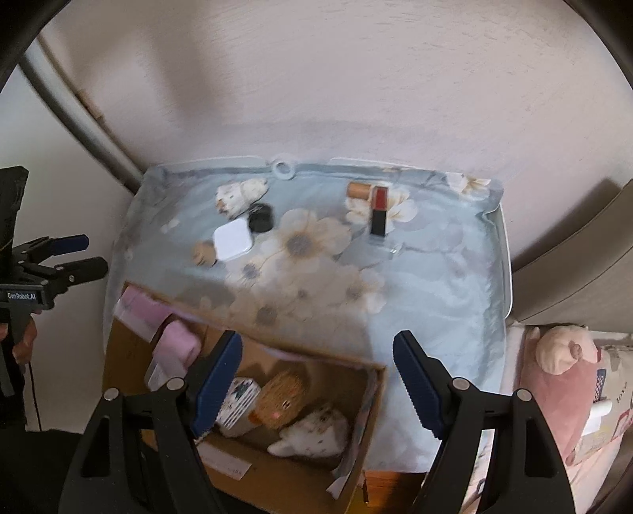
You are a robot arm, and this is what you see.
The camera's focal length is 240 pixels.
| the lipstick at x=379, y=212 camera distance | 29.9 cm |
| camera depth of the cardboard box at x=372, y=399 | 16.6 cm |
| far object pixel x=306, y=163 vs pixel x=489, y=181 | pixel x=306, y=163 |
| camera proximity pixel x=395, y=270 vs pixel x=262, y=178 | pixel x=395, y=270 |
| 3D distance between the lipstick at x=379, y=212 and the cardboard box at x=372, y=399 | 22.2 cm |
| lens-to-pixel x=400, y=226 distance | 30.5 cm |
